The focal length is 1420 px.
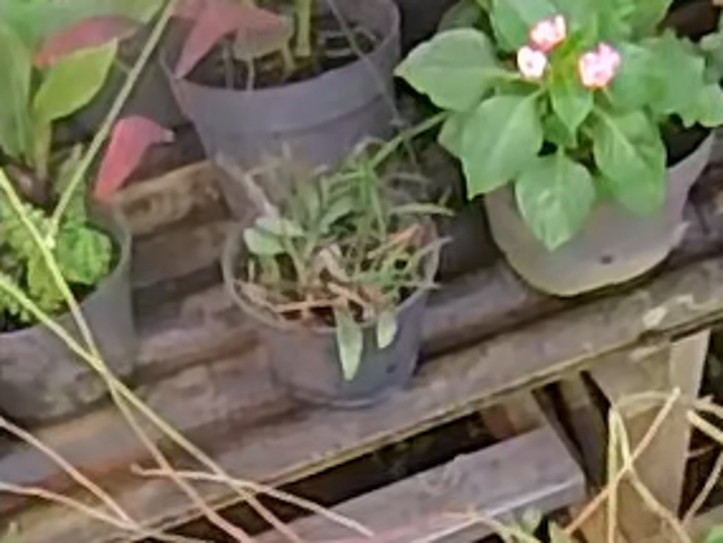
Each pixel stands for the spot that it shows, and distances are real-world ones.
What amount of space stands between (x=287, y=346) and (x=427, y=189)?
0.155 m

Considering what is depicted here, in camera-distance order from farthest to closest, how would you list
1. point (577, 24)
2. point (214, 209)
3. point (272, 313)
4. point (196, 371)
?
point (214, 209) > point (196, 371) > point (272, 313) > point (577, 24)

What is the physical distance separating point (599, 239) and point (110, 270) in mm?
361

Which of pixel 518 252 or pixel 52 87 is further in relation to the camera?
pixel 518 252

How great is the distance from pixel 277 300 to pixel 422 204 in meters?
0.124

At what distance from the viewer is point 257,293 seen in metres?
1.009

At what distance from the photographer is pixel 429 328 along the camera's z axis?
110.4 centimetres

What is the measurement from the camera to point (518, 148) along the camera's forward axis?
886 millimetres

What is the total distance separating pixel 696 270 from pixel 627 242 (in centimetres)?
7.8

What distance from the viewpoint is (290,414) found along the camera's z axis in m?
1.074

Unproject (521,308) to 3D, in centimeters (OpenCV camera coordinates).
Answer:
(12.6, 2.9, 111.4)

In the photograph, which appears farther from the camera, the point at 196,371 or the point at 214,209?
the point at 214,209

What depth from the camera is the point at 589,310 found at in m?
1.100

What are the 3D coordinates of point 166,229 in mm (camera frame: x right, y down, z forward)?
(-168, -36, 1232)

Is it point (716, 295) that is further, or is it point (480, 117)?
point (716, 295)

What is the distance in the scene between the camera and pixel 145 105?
3.844ft

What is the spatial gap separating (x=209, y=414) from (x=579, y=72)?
1.325 ft

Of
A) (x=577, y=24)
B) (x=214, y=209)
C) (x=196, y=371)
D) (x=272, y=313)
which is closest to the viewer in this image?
(x=577, y=24)

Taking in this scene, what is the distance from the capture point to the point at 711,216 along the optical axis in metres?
1.179

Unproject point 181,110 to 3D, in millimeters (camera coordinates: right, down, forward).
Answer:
(-148, -132, 1175)

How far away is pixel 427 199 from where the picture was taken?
104.4 cm

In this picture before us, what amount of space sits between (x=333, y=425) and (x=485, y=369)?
0.413 ft

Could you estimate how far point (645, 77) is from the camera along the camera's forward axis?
883 millimetres
